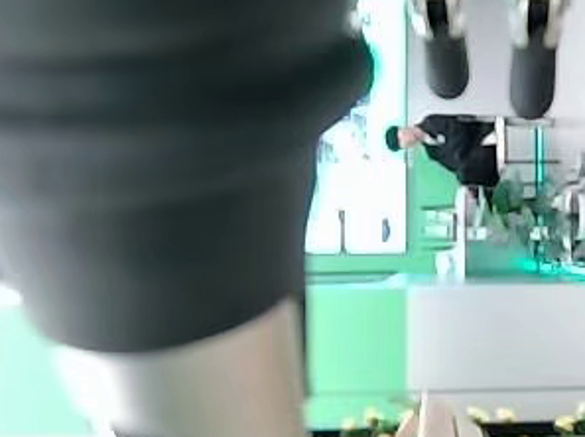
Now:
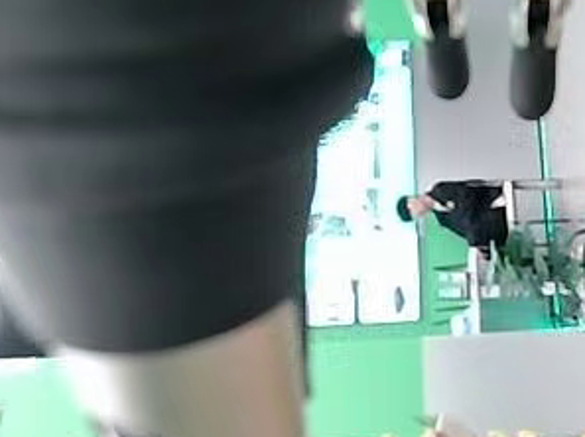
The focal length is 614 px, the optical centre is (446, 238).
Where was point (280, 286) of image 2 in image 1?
on the gripper
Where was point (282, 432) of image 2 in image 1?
on the gripper
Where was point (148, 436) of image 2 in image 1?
on the gripper
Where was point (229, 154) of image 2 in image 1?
on the gripper
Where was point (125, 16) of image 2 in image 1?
on the gripper
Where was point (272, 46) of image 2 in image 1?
on the gripper
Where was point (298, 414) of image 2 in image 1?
on the gripper
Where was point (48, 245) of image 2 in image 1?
on the gripper
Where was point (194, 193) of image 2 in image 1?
on the gripper
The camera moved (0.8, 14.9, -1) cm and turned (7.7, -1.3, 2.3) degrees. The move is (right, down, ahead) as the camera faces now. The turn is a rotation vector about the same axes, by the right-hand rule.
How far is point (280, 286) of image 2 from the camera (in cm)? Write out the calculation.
In image 1: it moves with the camera, so can't triangulate
Depth by eye ≈ 8.0 cm
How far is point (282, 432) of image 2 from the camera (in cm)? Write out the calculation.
In image 1: it moves with the camera, so can't triangulate
Depth by eye ≈ 9.4 cm
